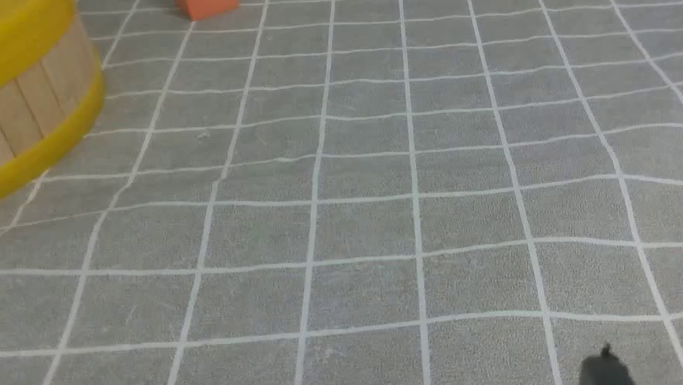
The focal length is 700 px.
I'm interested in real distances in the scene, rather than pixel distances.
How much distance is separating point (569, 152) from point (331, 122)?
131 mm

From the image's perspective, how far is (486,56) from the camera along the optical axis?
42.2 cm

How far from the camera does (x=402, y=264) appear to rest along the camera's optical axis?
299mm

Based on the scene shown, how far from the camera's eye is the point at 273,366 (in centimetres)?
27.1

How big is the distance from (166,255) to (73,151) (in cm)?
11.7

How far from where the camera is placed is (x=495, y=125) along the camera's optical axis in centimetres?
36.6

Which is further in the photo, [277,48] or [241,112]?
[277,48]

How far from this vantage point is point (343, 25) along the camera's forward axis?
0.48 m

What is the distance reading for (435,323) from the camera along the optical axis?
271 mm

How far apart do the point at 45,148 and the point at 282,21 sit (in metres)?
0.18

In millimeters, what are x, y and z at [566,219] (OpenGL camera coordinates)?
(99, -12, -301)

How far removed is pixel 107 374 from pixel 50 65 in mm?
188

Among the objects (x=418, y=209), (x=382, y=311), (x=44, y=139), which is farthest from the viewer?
(x=44, y=139)

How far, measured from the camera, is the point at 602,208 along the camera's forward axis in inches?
11.92

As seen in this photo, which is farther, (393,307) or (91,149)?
(91,149)

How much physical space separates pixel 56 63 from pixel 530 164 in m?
0.26

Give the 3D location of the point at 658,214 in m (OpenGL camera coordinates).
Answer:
(0.138, -0.009, -0.296)

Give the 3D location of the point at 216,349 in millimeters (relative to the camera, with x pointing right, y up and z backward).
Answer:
(-50, -63, -281)

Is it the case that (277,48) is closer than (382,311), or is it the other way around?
(382,311)

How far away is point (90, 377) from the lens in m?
0.28

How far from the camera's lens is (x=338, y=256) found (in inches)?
12.24

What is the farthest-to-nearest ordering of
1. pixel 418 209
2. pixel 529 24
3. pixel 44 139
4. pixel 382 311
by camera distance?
pixel 529 24 > pixel 44 139 > pixel 418 209 > pixel 382 311

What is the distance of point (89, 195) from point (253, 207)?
9.1 centimetres
